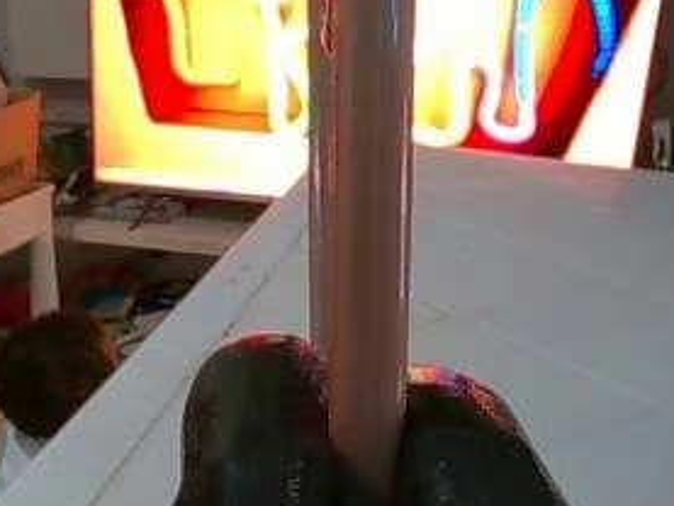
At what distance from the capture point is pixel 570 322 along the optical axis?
47.5 cm

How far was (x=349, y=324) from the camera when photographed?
0.08m

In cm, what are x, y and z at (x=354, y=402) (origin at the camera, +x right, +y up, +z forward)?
(0.1, -1.2, 7.8)

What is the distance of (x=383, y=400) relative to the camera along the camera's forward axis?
0.256 ft

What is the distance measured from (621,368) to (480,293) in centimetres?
10.3

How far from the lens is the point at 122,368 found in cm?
40.4

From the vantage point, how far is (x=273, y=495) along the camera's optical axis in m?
0.07

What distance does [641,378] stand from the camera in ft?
1.37

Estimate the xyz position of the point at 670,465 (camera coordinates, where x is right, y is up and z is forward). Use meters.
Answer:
(0.117, -0.075, 0.346)

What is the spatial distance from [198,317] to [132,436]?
0.14 meters

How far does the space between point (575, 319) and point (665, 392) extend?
8.1cm

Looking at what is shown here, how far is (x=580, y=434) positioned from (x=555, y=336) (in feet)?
0.32

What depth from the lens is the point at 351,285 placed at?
0.08m

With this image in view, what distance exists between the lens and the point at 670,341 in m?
0.46

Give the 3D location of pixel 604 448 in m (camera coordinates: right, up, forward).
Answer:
(0.096, -0.071, 0.354)

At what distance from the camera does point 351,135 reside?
78 millimetres
